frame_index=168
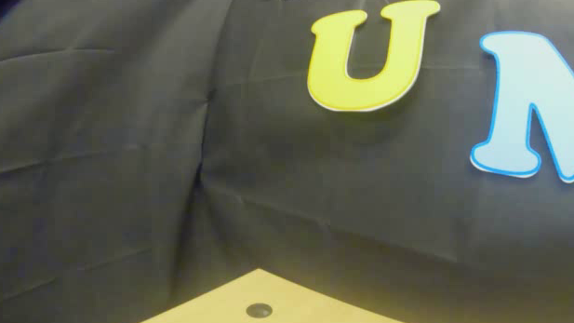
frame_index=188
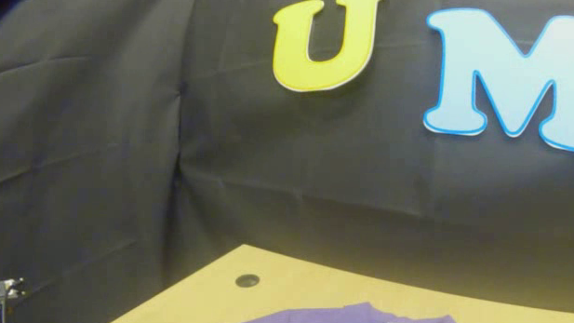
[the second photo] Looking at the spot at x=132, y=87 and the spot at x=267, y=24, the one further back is the spot at x=132, y=87.
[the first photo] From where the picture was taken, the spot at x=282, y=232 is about 68 cm away.
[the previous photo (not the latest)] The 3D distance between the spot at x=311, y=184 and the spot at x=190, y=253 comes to 54 cm.
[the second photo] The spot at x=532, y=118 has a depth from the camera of 35 cm.
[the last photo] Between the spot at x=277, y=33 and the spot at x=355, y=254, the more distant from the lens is the spot at x=277, y=33.
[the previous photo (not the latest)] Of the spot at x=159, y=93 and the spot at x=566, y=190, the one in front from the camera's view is the spot at x=566, y=190.
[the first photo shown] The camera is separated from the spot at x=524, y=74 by 35 cm.
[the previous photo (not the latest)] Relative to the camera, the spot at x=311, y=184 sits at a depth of 63 cm.
